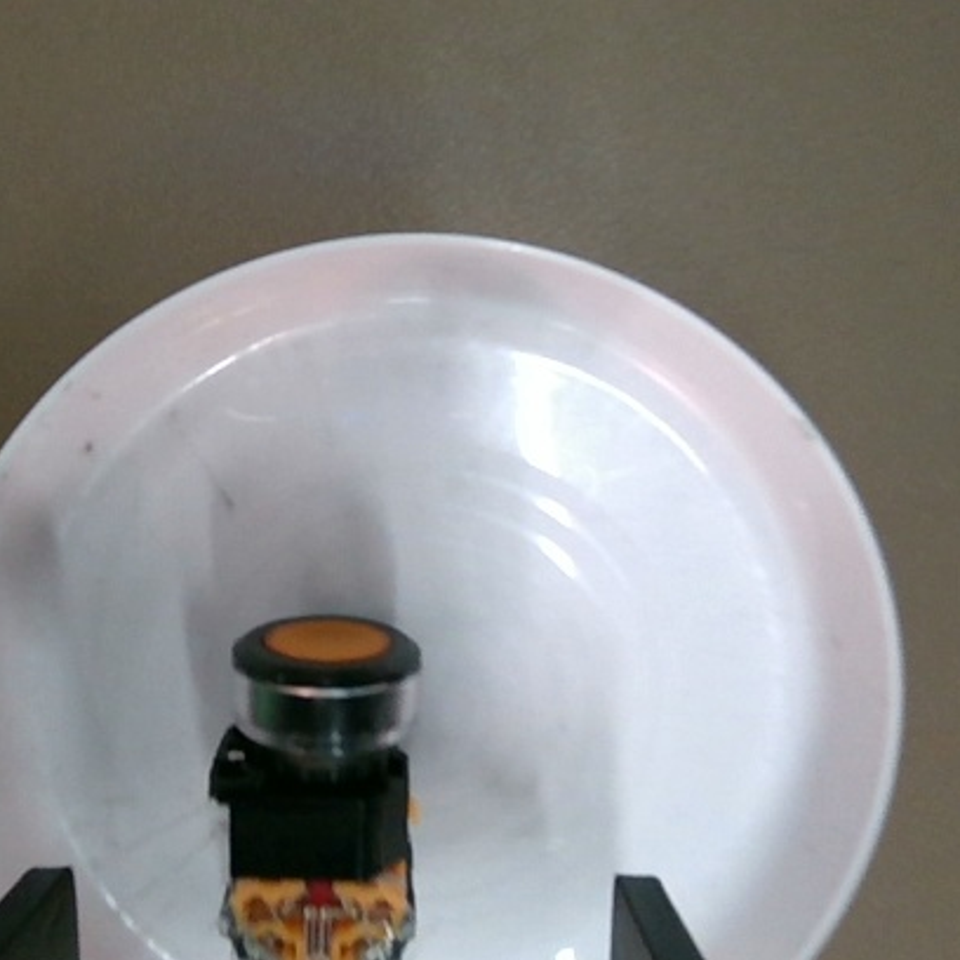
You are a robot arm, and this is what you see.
Of the pale pink plate at pixel (714, 467) and the orange switch at pixel (323, 789), the one the claw is nearest to is the orange switch.
